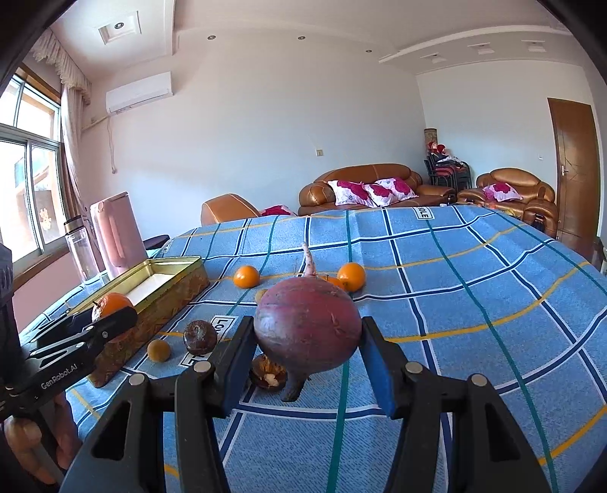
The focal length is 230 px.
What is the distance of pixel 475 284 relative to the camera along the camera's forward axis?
23.9 cm

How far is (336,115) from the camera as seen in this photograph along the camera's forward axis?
2763 mm

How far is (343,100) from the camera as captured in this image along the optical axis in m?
2.733

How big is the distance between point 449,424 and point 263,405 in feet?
0.463

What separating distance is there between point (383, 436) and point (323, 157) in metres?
3.129

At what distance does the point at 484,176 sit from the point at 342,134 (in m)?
2.320

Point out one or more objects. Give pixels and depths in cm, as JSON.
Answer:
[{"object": "small tan longan", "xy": [158, 349], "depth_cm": 20.8}, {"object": "dark red beet", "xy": [307, 329], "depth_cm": 9.2}]

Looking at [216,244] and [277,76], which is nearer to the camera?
[216,244]

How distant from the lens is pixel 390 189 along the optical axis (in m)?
2.679

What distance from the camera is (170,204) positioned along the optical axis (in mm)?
2209

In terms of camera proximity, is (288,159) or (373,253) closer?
(373,253)

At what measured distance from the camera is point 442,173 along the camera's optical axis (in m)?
3.126

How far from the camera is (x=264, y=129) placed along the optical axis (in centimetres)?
243.1

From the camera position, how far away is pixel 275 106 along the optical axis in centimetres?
238.6

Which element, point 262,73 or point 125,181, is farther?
point 262,73

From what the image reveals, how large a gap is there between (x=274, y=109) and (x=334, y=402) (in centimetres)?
301.3

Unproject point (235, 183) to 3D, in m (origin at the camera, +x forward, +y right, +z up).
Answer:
(2.486, -0.814, 0.890)

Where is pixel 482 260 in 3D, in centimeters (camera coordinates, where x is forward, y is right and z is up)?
(26.6, 25.5, 0.1)
